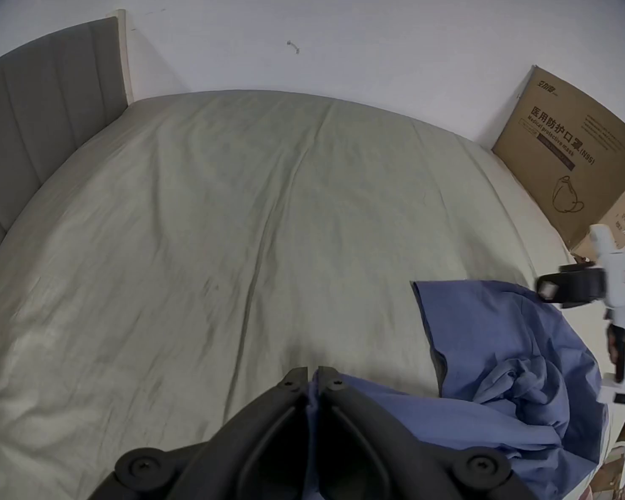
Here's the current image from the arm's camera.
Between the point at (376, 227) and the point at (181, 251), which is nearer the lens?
The point at (181, 251) is in front.
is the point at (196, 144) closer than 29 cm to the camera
No
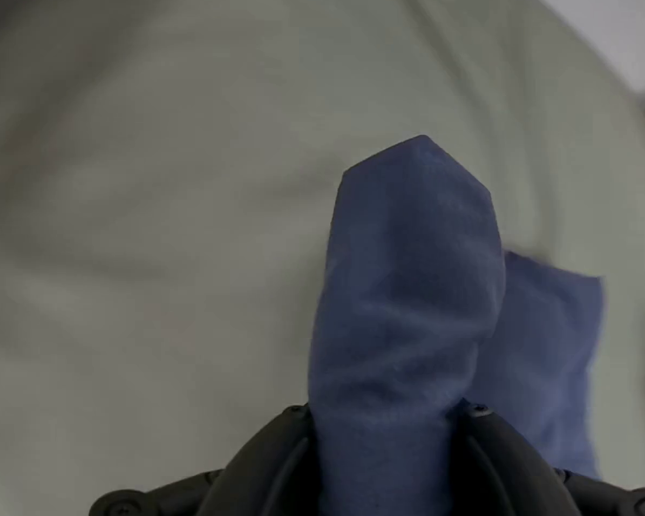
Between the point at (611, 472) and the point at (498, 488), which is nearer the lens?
The point at (498, 488) is in front.
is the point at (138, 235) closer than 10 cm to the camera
No
